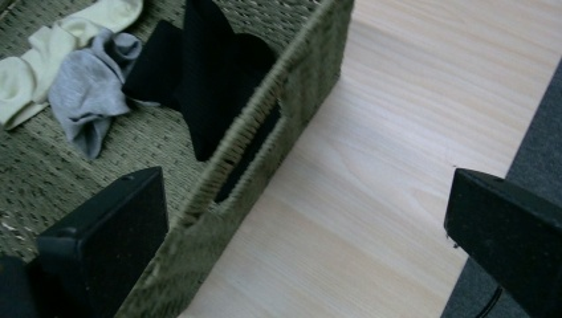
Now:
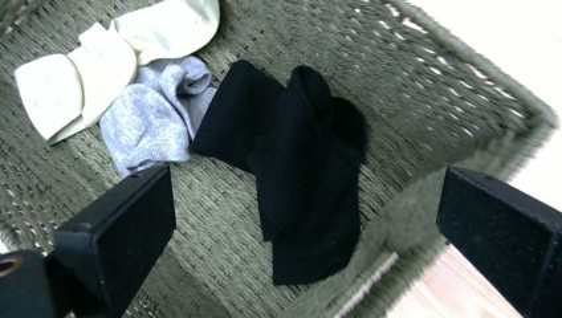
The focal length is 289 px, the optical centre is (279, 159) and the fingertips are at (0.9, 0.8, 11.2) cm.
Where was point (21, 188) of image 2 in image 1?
out of view
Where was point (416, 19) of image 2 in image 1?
out of view
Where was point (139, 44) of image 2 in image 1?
[78, 32]
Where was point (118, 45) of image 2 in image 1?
[60, 35]
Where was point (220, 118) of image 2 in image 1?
[145, 63]
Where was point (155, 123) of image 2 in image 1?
[95, 86]
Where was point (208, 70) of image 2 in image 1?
[139, 41]
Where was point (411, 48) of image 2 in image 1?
out of view
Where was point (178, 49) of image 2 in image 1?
[111, 29]
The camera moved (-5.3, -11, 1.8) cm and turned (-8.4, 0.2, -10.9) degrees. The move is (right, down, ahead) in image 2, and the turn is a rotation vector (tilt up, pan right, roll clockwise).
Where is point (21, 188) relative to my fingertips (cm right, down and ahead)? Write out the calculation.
Match in image 1: out of view, so can't triangulate
Depth by eye ~ 23.9 cm
Right of the camera ~ -21.6 cm
Down from the camera ~ 2.4 cm
From the fingertips = (right, down, depth) - fingertips = (-21.6, 2.4, 23.9) - (0.9, 0.8, 11.2) = (-22.5, 1.6, 12.7) cm
Would closing now pinch that exact spot? no
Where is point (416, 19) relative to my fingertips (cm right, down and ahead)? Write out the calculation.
Match in image 1: out of view, so can't triangulate
Depth by eye ~ 13.7 cm
Right of the camera ~ 6.6 cm
Down from the camera ~ -6.8 cm
From the fingertips = (right, down, depth) - fingertips = (6.6, -6.8, 13.7) - (0.9, 0.8, 11.2) = (5.7, -7.6, 2.5) cm
Would closing now pinch that exact spot? no
